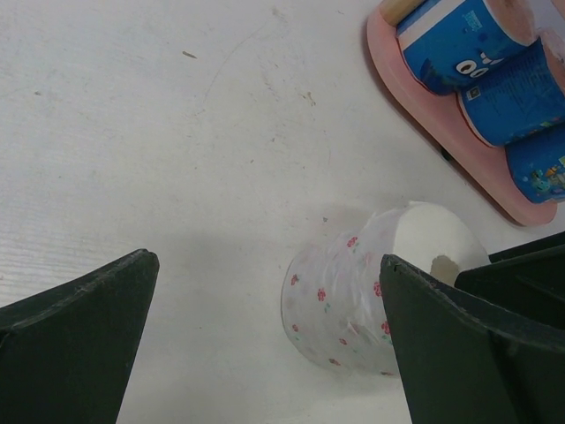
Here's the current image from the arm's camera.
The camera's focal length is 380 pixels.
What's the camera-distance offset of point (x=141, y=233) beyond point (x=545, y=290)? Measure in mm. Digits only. 51
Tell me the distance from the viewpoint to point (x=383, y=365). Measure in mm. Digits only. 237
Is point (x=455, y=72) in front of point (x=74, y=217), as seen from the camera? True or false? false
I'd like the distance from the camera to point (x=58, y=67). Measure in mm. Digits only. 261
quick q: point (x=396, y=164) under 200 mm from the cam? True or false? false
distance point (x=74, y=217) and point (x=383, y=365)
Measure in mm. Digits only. 216
